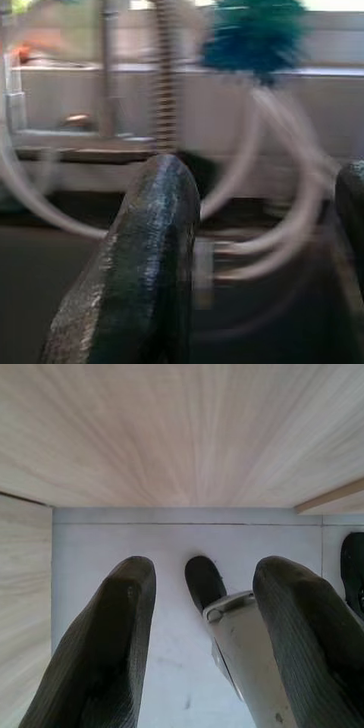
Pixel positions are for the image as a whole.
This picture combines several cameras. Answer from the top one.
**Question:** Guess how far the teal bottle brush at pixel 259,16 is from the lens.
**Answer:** Looks like 26.8cm.

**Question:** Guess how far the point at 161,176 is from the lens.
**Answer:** Looks like 9.0cm.

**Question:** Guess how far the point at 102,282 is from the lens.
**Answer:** Looks like 6.4cm.

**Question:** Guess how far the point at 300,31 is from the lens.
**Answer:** Looks like 26.7cm.

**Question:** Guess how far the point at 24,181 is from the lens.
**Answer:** Looks like 45.3cm.

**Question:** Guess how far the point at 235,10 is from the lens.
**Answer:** Looks like 27.4cm.

